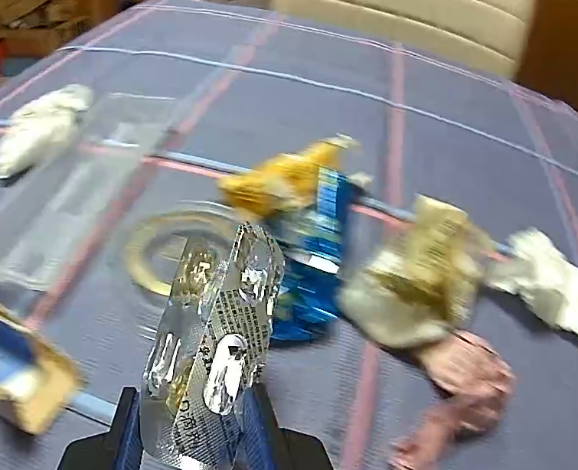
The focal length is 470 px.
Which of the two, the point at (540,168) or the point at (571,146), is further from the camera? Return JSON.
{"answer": "point at (571,146)"}
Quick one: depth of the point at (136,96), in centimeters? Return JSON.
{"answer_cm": 34.8}
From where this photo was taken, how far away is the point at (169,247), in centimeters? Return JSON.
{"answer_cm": 23.4}
